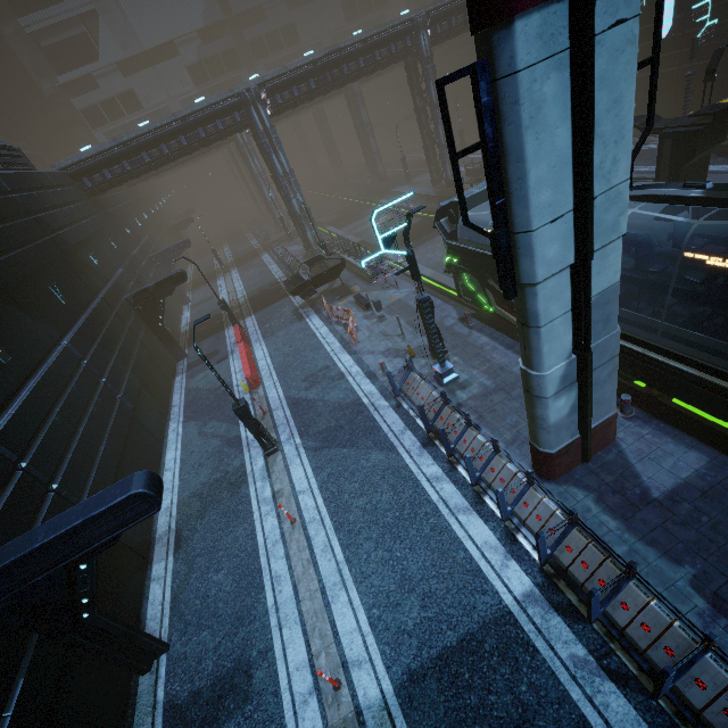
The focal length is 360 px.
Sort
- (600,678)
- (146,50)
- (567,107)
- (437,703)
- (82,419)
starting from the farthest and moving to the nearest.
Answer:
(146,50) → (82,419) → (437,703) → (600,678) → (567,107)

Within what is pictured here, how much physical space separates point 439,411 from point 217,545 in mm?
8092

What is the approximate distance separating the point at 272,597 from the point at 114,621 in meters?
3.50

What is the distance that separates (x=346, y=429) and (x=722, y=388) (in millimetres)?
10166

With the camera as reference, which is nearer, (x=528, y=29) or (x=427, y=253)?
(x=528, y=29)

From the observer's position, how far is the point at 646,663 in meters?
6.12

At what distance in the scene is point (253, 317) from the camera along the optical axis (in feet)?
82.8

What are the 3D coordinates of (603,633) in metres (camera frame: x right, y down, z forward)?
(4.41, 4.95, 6.70)

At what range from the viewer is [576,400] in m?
7.93

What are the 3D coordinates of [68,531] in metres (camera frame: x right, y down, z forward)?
(-5.40, 3.07, 6.66)

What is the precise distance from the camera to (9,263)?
12.8 meters

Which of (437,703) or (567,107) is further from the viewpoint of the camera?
(437,703)

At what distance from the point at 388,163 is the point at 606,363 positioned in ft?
185

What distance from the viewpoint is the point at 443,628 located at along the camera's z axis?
764cm

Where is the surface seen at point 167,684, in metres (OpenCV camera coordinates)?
(-4.69, 7.65, 8.70)

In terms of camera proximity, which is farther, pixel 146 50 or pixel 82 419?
pixel 146 50

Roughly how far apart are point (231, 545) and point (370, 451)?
16.8ft

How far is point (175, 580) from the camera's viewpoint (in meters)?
10.9

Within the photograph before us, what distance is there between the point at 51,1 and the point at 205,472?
67.6 m

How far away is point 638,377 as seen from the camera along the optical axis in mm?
9734

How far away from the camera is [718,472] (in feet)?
26.5

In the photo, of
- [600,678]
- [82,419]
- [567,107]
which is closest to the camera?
[567,107]

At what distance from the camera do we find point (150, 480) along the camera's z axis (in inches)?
280
